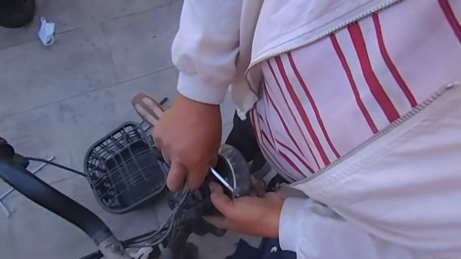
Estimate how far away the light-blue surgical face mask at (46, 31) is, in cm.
151.0
